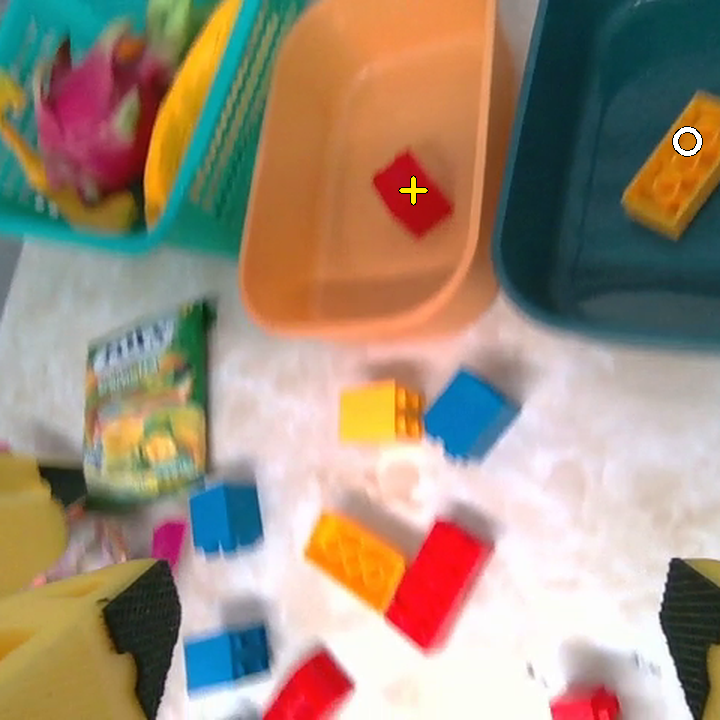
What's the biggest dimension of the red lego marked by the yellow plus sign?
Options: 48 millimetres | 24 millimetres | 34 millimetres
48 millimetres
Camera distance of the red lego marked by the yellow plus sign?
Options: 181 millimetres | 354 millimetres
354 millimetres
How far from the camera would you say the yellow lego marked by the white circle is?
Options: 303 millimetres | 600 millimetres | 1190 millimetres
303 millimetres
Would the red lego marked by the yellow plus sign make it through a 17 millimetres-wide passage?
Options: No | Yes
No
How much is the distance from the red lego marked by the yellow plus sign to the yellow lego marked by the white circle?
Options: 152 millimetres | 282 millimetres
152 millimetres
